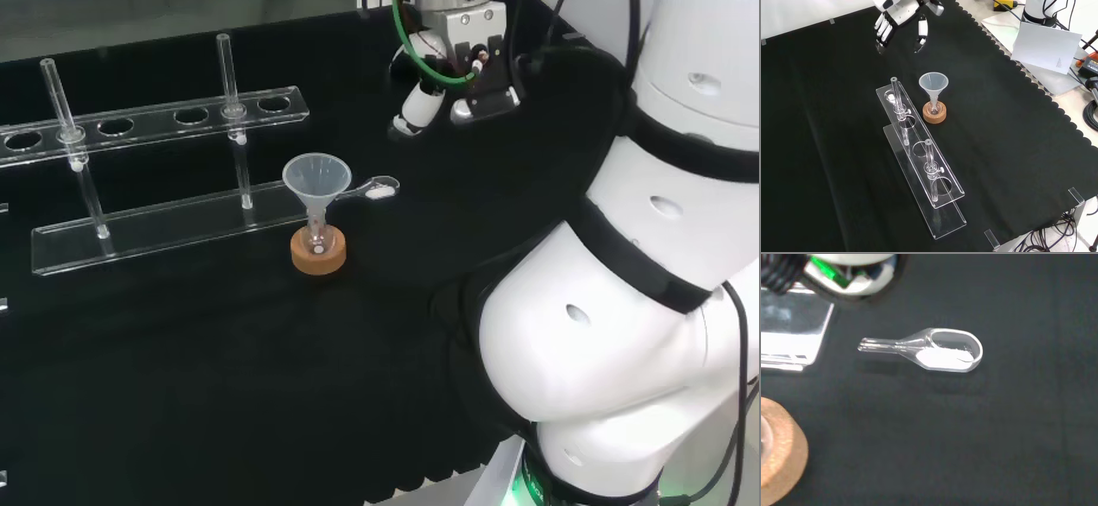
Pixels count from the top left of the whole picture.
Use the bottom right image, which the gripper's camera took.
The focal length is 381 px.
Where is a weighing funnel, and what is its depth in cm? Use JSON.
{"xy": [938, 353], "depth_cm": 33.4}
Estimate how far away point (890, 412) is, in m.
0.308
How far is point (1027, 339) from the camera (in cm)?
34.4
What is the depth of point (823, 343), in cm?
34.4
